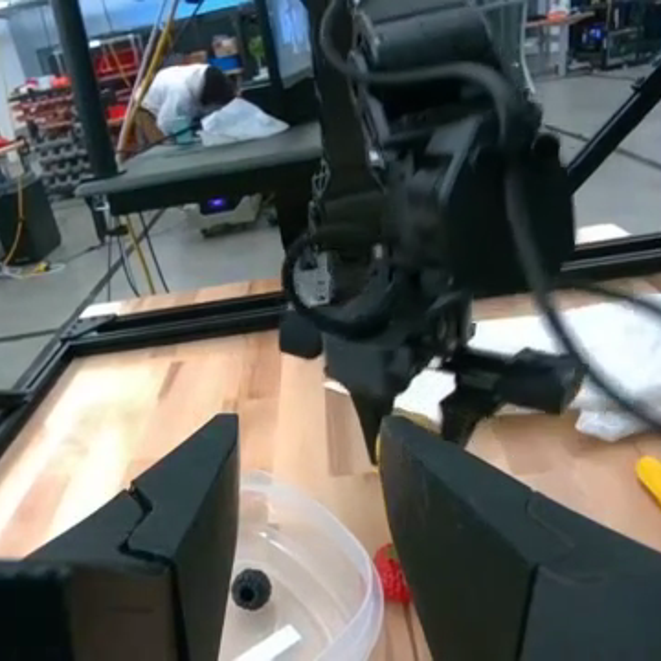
[request] How far does the TCP still need to travel forward to reach the level of the dark ball located at (250, 592) (millimeters)?
[reply] 184 mm
[request] The dark ball located at (250, 592): lateral and vertical shift needed to align the TCP (millimeters)?
[reply] 15 mm left and 209 mm down
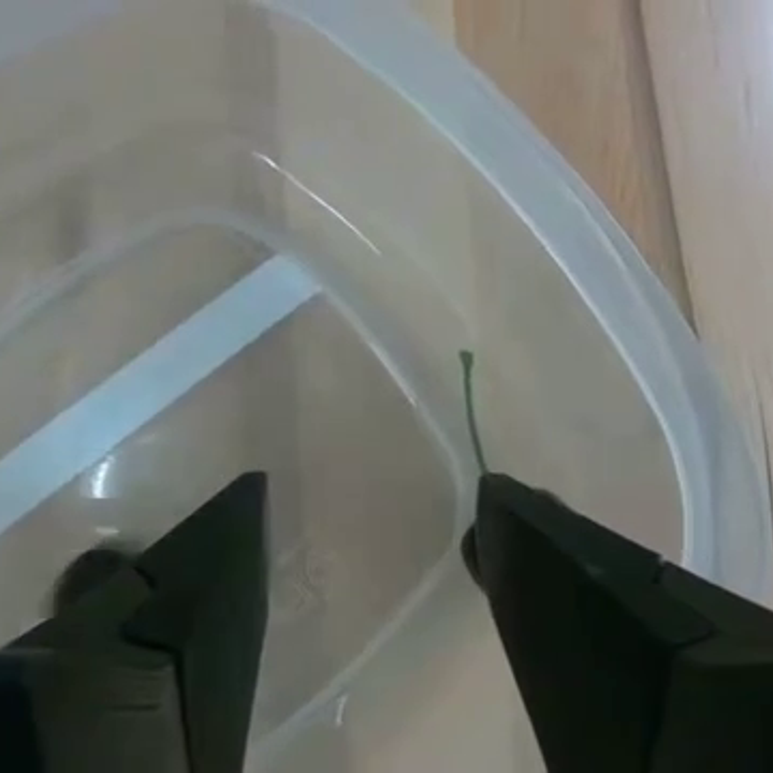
[request] How far does the TCP still need to travel forward to reach the level of the tupperware located at (585, 280) (millimeters)?
[reply] 68 mm
[request] The tupperware located at (585, 280): lateral and vertical shift needed to align the TCP (millimeters)?
[reply] 51 mm right and 21 mm up
